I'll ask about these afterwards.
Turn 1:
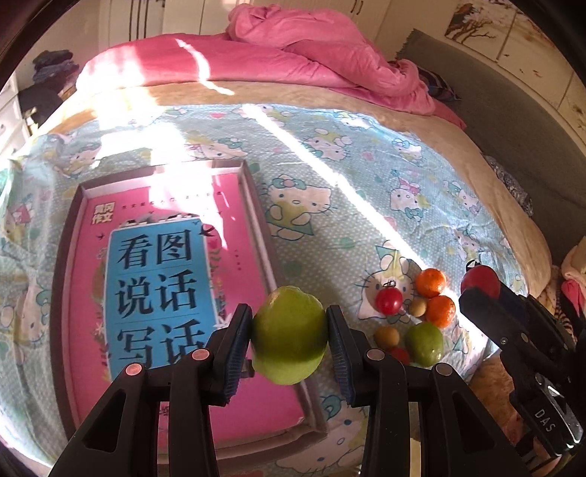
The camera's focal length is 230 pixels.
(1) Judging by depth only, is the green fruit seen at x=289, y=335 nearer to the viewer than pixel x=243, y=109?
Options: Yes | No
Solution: Yes
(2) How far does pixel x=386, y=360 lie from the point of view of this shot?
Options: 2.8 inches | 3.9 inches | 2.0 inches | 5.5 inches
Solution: 2.8 inches
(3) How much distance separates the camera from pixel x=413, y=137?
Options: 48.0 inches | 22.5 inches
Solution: 22.5 inches
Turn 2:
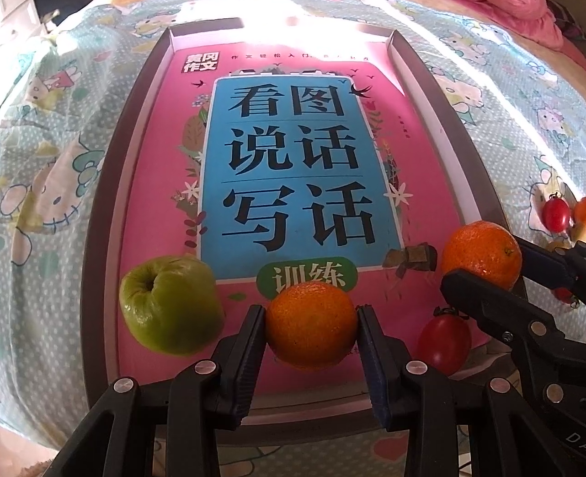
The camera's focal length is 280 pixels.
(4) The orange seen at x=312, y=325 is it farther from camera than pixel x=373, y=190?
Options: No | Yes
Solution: No
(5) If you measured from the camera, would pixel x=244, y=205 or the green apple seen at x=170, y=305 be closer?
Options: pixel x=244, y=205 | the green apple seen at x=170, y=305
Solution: the green apple seen at x=170, y=305
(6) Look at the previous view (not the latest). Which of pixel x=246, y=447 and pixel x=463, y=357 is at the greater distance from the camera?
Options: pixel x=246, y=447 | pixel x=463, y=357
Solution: pixel x=463, y=357
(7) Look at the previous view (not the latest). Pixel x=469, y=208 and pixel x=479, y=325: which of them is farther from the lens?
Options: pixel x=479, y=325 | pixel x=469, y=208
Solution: pixel x=469, y=208
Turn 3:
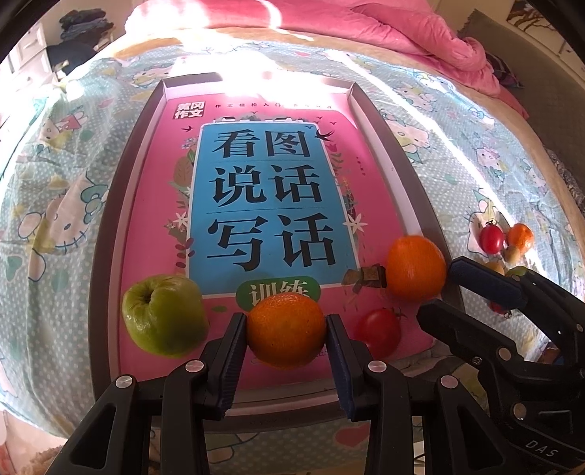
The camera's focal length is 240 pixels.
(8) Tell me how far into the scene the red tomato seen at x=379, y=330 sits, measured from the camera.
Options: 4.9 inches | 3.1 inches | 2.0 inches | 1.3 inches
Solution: 4.9 inches
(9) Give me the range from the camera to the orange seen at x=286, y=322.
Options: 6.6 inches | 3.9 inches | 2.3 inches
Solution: 3.9 inches
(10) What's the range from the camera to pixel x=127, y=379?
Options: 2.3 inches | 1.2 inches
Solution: 2.3 inches
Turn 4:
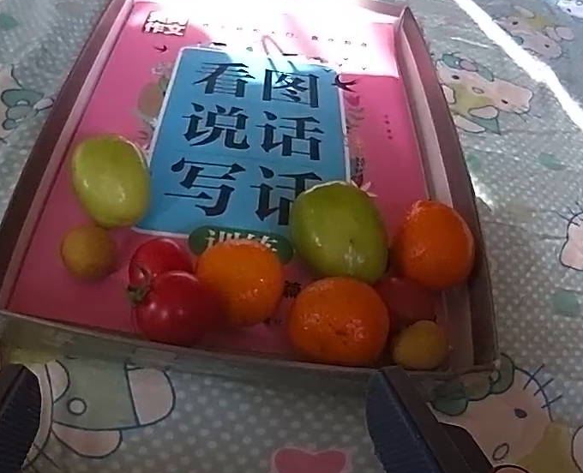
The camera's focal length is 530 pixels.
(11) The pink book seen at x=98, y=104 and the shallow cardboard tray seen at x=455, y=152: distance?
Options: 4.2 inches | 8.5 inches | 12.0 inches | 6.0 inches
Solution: 8.5 inches
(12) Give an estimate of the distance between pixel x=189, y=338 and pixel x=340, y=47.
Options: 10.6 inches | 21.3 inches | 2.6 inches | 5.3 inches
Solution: 10.6 inches
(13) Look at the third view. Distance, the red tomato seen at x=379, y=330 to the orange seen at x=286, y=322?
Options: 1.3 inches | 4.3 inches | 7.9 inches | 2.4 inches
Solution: 2.4 inches
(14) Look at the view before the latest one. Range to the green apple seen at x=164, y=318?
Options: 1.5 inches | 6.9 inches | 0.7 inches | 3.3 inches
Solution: 3.3 inches
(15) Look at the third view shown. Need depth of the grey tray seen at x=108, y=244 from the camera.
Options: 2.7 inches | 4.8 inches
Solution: 4.8 inches
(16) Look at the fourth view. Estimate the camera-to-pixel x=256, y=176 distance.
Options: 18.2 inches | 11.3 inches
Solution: 11.3 inches
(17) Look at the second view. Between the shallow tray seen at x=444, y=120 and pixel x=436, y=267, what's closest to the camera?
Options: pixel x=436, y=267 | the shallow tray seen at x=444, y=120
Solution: pixel x=436, y=267
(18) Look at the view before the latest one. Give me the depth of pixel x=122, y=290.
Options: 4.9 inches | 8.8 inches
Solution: 4.9 inches
